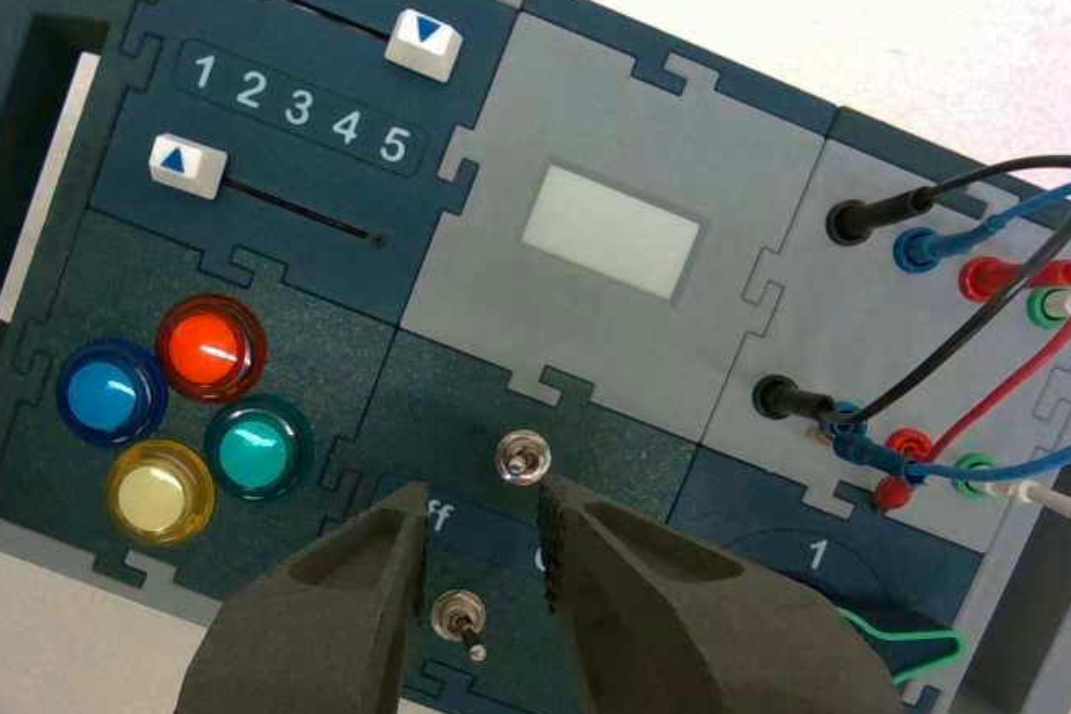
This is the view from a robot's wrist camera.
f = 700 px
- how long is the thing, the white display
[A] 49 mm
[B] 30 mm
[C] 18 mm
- A
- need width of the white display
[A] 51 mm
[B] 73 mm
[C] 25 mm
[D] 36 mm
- C
